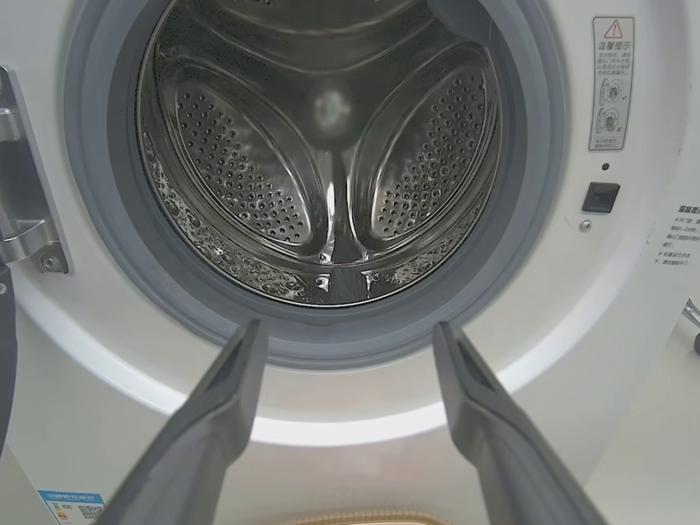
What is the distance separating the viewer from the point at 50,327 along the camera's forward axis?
303mm

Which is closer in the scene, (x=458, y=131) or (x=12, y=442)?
(x=12, y=442)

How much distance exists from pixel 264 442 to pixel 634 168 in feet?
1.167

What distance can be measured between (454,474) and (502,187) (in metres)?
0.279

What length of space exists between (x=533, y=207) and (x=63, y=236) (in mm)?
322

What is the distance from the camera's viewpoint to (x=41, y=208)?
280mm

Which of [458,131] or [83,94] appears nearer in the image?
[83,94]

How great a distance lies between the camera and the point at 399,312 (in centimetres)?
32.1

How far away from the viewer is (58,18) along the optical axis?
236mm

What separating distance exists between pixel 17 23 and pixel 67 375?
0.241 m

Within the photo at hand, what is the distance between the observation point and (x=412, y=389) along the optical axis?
1.160 feet

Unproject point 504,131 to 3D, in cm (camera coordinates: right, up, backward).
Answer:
(10.2, 8.6, -27.9)

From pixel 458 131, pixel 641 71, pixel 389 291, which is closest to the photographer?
pixel 641 71

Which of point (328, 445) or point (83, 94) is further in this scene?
point (328, 445)

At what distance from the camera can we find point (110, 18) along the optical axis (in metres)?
0.241

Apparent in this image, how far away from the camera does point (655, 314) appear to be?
0.303 meters

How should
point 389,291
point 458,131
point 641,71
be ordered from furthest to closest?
point 458,131
point 389,291
point 641,71

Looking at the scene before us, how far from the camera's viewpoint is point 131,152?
0.989 ft

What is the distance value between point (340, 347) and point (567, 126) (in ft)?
0.731

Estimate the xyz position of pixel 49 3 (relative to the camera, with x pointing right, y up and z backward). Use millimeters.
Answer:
(-164, 141, -231)

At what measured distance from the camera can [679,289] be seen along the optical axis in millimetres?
294

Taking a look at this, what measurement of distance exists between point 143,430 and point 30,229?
187 millimetres

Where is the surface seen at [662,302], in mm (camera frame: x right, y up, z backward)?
(231, -29, -298)
